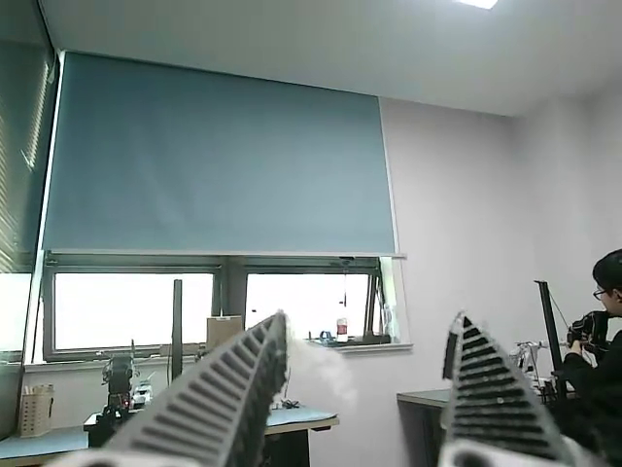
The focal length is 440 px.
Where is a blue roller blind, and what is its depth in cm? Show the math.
Location: (215, 157)
Edges: (55, 151), (388, 191)
Span in the image = sqrt((388 - 55)**2 + (191 - 151)**2) = 335 px
Real span ~ 146.4 cm
Depth = focal length * real span / span in the image = 440 * 146.4 / 335 = 192.3 cm
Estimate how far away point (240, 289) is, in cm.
197.8
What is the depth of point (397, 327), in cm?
204.9
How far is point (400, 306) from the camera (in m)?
2.061
